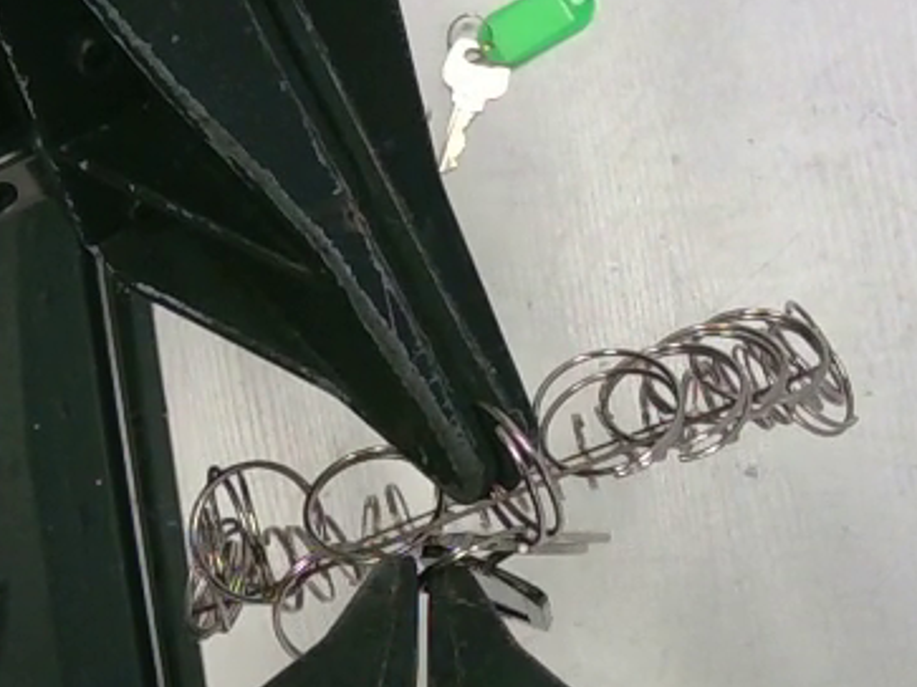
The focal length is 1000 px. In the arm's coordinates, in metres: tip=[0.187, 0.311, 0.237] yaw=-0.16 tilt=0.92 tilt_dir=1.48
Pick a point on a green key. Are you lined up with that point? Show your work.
Green key: at (534, 26)
Where the gripper would land, going straight down: (487, 538)
Error right in the image ≈ 0.018 m
Error up in the image ≈ 0.197 m
Image right, in the arm's axes = (cos(yaw), sin(yaw)) = (cos(-0.16), sin(-0.16)) = (0.987, -0.159)
Image up, in the arm's axes = (-sin(yaw), cos(yaw)) = (0.159, 0.987)
Move = error right × image right + error up × image up = 0.018 × (0.987, -0.159) + 0.197 × (0.159, 0.987) = (0.049, 0.192) m
New position = tip + move = (0.187, 0.311) + (0.049, 0.192) = (0.236, 0.503) m
Distance to move = √(0.049² + 0.192²) = 0.198 m
Lined up (within 0.02 m)? 0.198 ≥ 0.02, so no
